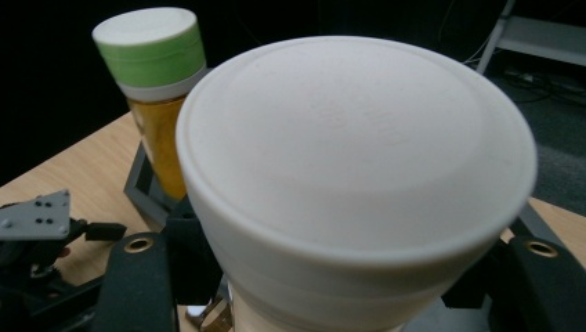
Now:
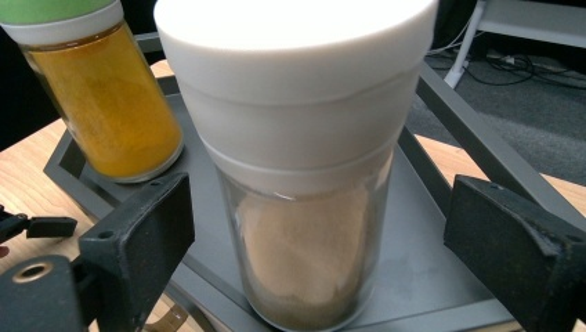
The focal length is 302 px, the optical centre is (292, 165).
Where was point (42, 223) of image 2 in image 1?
[98, 228]
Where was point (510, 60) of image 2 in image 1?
[528, 77]
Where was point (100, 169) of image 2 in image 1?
[167, 192]
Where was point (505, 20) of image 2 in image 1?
[524, 38]
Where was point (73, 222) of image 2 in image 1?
[124, 228]
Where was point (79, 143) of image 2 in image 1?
[153, 170]
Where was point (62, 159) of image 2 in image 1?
[137, 182]
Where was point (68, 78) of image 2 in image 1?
[158, 124]
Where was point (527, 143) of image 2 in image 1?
[541, 162]
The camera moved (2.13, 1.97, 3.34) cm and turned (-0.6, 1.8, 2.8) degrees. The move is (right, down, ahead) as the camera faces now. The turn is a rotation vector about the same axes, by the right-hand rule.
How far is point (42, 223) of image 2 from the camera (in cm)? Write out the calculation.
Match in image 1: (98, 228)
Lens distortion: small
With the camera's turn undone = (98, 228) rotated by (0.6, -1.8, -2.8) degrees = (88, 236)
Disparity in x = 88 - 42 = 46 px
Pixels from centre = 88 - 292 = -204 px
Depth = (focal length * move right - pixels from centre * move ahead) / disparity = (302 * 2.13 - (-204) * 3.34) / 46 = (643.26 - (-681.36)) / 46 = 1324.62 / 46 = 28.8 cm
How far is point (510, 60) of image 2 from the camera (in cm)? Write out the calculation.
Match in image 1: (528, 77)
Lens distortion: small
With the camera's turn undone = (528, 77) rotated by (0.6, -1.8, -2.8) degrees = (509, 65)
Disparity in y = 65 - 60 = 5 px, too small to triangulate
Depth ~ 159.7 cm
